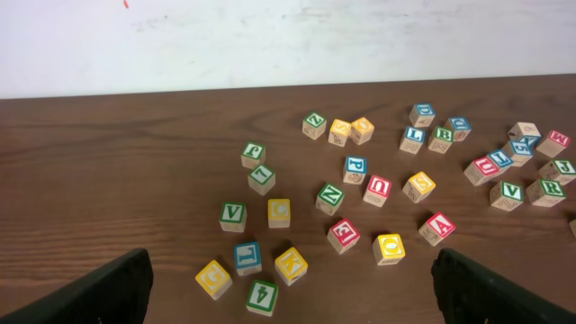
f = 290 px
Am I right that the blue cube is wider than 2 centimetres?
Yes
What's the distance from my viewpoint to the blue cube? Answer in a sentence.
From where the picture was taken, the blue cube is about 35.6 centimetres away.
